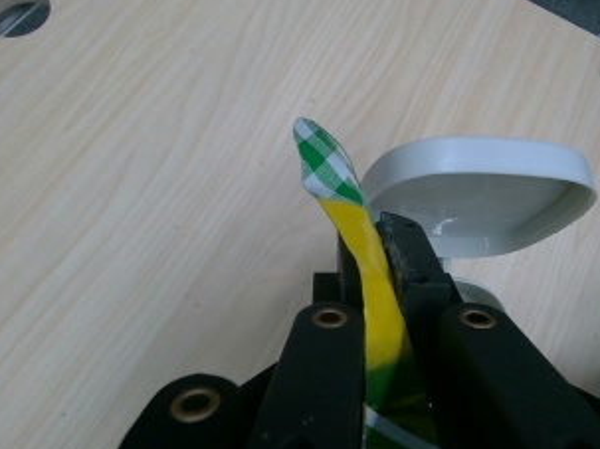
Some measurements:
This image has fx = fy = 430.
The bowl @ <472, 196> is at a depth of 5.7 inches.
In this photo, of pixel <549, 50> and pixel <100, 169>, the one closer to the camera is pixel <100, 169>.
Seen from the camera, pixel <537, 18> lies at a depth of 14.1 inches.
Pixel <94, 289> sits 10.8 inches from the camera.
